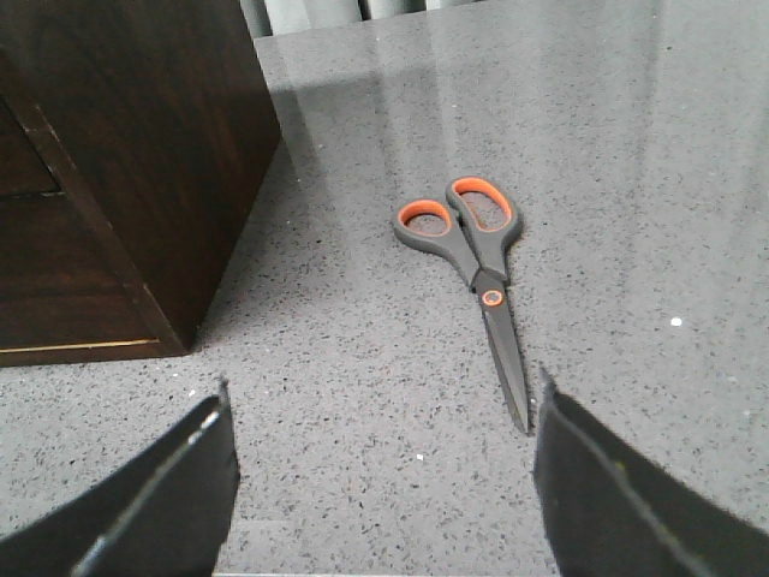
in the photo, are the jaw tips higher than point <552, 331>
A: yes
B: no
B
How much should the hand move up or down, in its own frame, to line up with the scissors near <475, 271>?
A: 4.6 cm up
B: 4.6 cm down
B
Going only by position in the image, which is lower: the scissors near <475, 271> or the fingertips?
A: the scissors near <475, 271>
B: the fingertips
B
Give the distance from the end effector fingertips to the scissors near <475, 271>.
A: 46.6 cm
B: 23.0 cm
B
